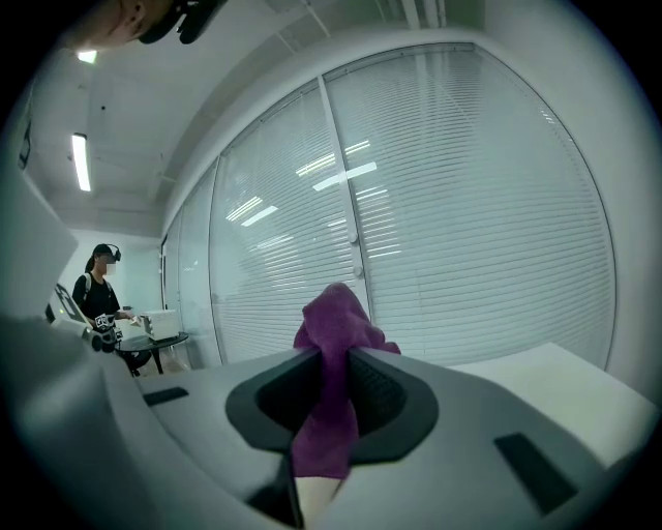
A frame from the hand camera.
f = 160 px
(1) The point at x=313, y=217 — depth? [mm] Tell me briefly.
Solution: 599 mm from the camera.
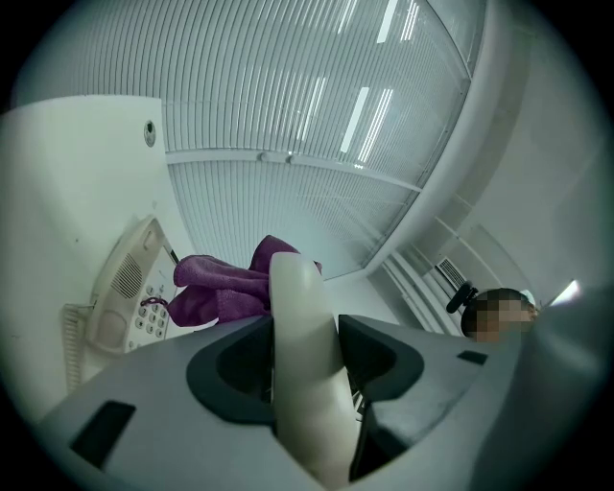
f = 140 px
(2) The cream handset at x=299, y=308 — depth? [mm] Tell me briefly.
Solution: 95 mm from the camera.
